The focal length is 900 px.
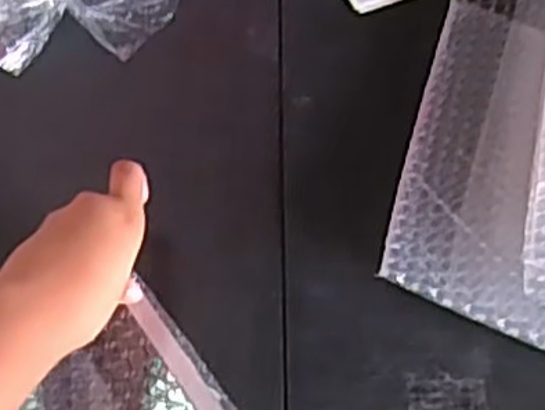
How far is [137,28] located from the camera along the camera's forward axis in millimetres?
640

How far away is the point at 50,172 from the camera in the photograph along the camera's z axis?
580 millimetres

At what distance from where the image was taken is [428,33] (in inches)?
26.25

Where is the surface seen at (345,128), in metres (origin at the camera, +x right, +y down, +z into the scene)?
(0.049, -0.053, 0.623)

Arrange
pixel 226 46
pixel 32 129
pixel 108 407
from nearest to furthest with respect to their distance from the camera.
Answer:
pixel 108 407, pixel 32 129, pixel 226 46

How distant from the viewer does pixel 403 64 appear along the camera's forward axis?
652mm

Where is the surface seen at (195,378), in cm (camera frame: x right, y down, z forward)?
(-4.4, 9.9, 51.2)

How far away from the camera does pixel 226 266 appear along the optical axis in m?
0.569

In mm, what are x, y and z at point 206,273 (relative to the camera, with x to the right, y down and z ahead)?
(-42, 43, 565)

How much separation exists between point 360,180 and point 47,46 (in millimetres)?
237

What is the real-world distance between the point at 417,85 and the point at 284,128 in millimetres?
99

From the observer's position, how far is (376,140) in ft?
2.014

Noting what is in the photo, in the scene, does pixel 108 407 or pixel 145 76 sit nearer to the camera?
pixel 108 407

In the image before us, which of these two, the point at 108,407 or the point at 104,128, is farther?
the point at 104,128

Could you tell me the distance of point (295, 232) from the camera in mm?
584

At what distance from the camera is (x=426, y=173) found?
600 millimetres

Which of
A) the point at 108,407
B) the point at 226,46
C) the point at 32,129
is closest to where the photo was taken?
the point at 108,407

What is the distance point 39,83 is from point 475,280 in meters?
0.315

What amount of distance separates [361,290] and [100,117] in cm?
20.9

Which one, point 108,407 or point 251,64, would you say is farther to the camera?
point 251,64

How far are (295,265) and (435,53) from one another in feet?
0.644

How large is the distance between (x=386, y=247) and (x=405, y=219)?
2.7 centimetres

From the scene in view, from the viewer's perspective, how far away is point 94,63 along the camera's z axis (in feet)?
2.050
